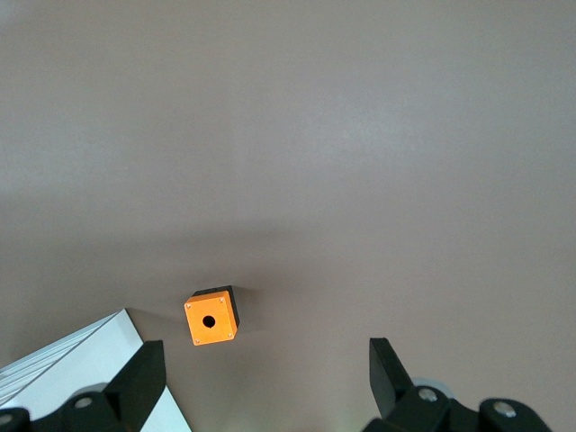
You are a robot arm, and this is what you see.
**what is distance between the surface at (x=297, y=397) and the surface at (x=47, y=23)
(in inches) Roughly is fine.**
32

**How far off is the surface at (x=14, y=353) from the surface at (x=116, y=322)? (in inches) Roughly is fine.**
10

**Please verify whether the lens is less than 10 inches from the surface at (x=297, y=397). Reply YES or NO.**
NO.

